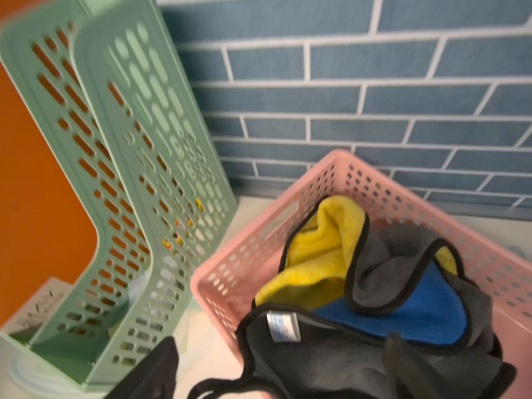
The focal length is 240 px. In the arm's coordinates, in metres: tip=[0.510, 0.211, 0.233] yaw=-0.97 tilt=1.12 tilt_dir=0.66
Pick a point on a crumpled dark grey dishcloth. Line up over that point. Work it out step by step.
Crumpled dark grey dishcloth: at (320, 366)
Spot straight below the gripper: (297, 379)
Offset right in the picture: about 0.023 m
Offset up in the picture: about 0.010 m
Picture right, in the arm's axes = (cos(yaw), sin(yaw)) = (cos(-0.97), sin(-0.97)) = (0.565, -0.825)
Picture up, in the arm's axes = (-sin(yaw), cos(yaw)) = (0.825, 0.565)
Move = offset right * picture right + offset up * picture up = 0.023 * (0.565, -0.825) + 0.010 * (0.825, 0.565) = (0.021, -0.013) m
New position = tip + move = (0.510, 0.211) + (0.021, -0.013) = (0.531, 0.198) m
Distance to move = sqrt(0.021^2 + (-0.013)^2) = 0.025 m
Lined up before moving (within 0.02 m)? 0.025 >= 0.02, so no
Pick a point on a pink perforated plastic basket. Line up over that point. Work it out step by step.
Pink perforated plastic basket: at (519, 281)
Spot straight below the gripper: (297, 379)
Offset right in the picture: about 0.229 m
Offset up in the picture: about 0.077 m
Picture right, in the arm's axes = (cos(yaw), sin(yaw)) = (cos(-0.97), sin(-0.97)) = (0.565, -0.825)
Picture up, in the arm's axes = (-sin(yaw), cos(yaw)) = (0.825, 0.565)
Move = offset right * picture right + offset up * picture up = 0.229 * (0.565, -0.825) + 0.077 * (0.825, 0.565) = (0.193, -0.145) m
New position = tip + move = (0.510, 0.211) + (0.193, -0.145) = (0.703, 0.066) m
Distance to move = sqrt(0.193^2 + (-0.145)^2) = 0.241 m
Lined up before moving (within 0.02 m)? 0.241 >= 0.02, so no
